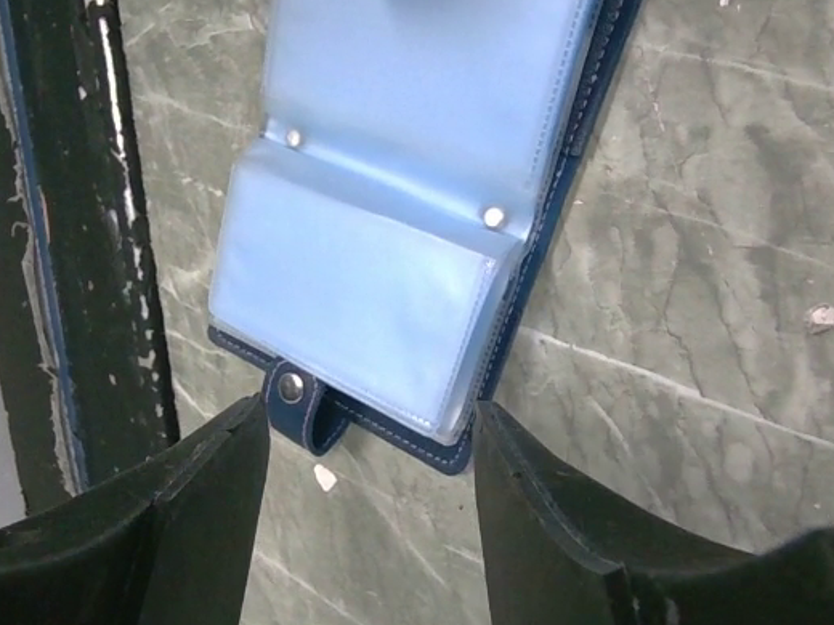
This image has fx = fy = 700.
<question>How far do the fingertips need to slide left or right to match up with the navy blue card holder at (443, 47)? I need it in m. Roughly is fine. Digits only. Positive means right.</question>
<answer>0.02</answer>
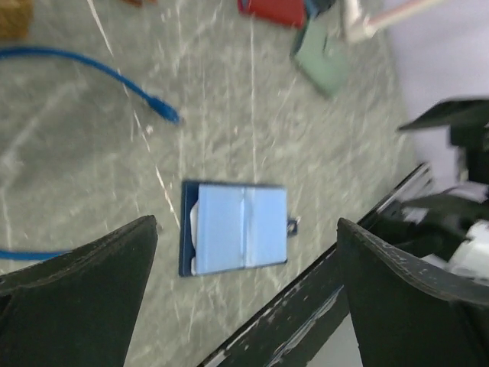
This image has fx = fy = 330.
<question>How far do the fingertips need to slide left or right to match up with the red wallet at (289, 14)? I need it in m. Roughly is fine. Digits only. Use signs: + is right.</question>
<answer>0.04</answer>
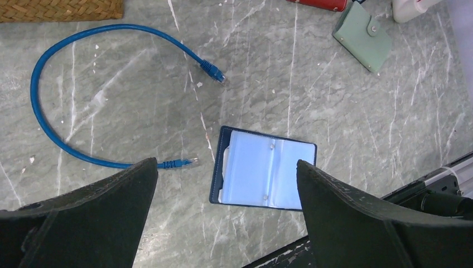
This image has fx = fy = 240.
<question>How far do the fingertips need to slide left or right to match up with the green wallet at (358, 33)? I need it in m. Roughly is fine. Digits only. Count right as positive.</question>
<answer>0.21</answer>
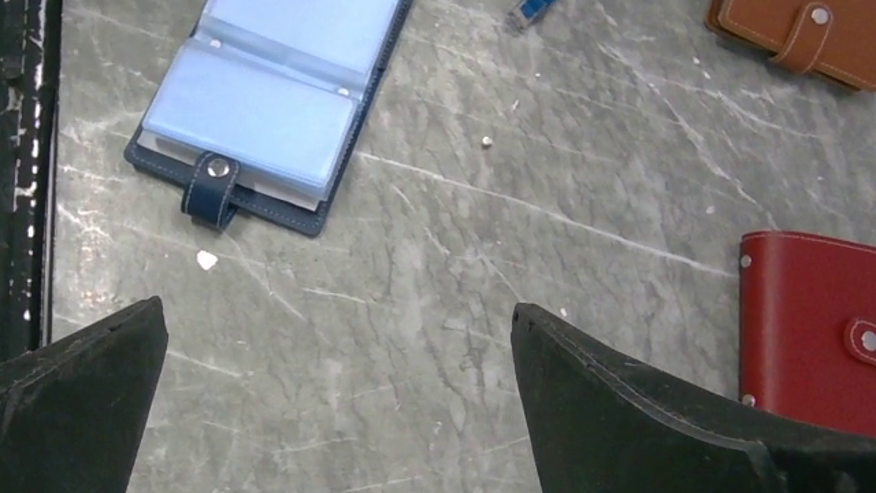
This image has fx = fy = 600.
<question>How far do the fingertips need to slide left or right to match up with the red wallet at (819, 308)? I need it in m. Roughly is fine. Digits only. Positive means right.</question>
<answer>0.24</answer>
